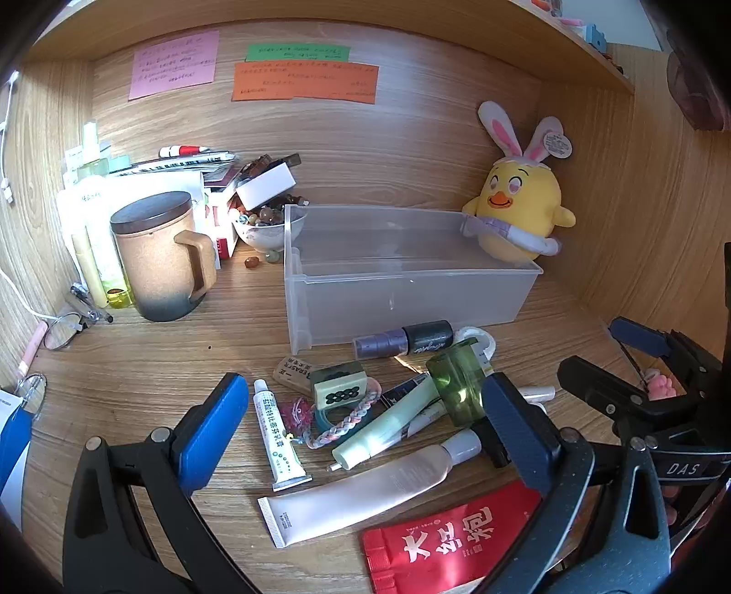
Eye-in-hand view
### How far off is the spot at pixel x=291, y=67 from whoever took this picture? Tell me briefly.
Around 0.286 metres.

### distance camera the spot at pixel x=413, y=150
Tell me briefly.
I'd estimate 0.407 metres.

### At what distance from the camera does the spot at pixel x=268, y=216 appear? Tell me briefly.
0.325 metres.

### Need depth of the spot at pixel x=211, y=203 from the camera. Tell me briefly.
Close to 0.280 metres.

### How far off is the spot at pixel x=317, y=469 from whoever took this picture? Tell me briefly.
I'd estimate 0.155 metres.

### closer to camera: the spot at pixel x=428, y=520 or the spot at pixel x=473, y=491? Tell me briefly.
Pretty sure it's the spot at pixel x=428, y=520.

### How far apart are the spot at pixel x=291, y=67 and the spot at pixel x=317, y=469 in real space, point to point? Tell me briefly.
Around 0.457 metres, point to point.

